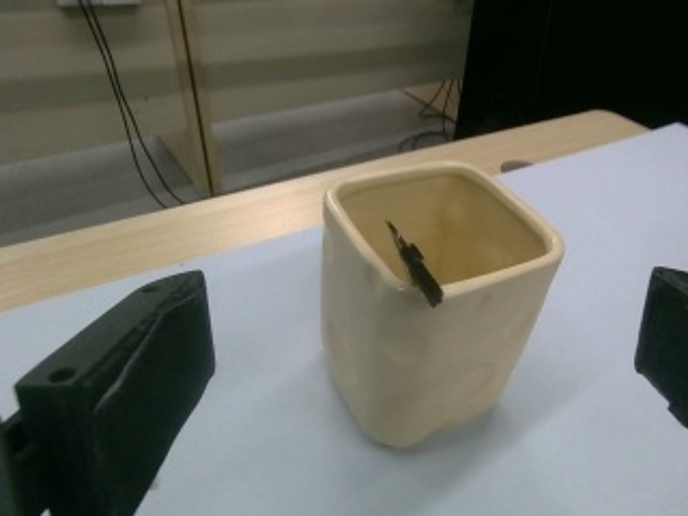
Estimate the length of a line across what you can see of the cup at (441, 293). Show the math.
True size ≈ 12.6 cm
Opposite edges: (441, 164), (441, 428)
Size in the image = 428 - 164 = 264 px
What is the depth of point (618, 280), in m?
0.340
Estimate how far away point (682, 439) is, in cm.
24.4
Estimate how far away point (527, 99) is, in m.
1.466
